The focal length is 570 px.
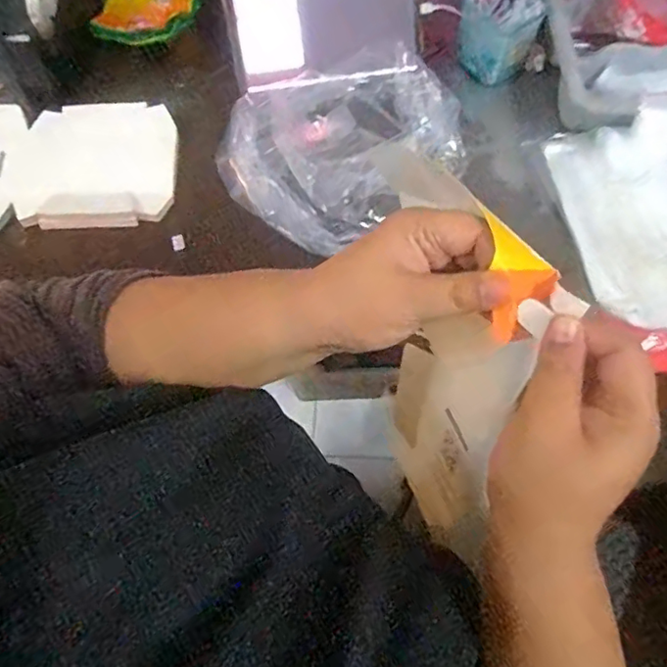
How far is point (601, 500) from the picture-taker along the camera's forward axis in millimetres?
241

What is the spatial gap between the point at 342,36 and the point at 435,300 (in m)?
0.602

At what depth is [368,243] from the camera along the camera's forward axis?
285mm

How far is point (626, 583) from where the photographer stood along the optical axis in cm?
79.0

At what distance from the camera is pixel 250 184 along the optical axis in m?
0.674

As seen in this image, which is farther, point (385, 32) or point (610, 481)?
point (385, 32)

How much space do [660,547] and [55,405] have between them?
79.7 cm

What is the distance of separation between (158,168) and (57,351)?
461mm

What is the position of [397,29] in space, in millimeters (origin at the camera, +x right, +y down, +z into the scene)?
(85, -403, 743)

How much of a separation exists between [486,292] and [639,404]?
7.9 cm

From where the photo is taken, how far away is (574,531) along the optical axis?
0.246 meters

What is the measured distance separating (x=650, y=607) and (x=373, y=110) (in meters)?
0.759

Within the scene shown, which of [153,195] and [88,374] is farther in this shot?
[153,195]

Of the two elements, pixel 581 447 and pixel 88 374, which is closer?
pixel 581 447

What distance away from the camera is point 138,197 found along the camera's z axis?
2.295ft

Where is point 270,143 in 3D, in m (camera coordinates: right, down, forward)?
(-0.073, -0.223, 0.668)

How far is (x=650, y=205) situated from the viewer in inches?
26.01

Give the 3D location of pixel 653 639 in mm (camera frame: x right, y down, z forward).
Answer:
(428, 407, 758)

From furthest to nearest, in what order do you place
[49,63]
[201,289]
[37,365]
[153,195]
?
[49,63] → [153,195] → [201,289] → [37,365]

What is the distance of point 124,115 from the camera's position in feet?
2.415

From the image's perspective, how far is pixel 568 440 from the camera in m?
0.239

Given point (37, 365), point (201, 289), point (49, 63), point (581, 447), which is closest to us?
point (581, 447)

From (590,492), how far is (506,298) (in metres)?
0.090
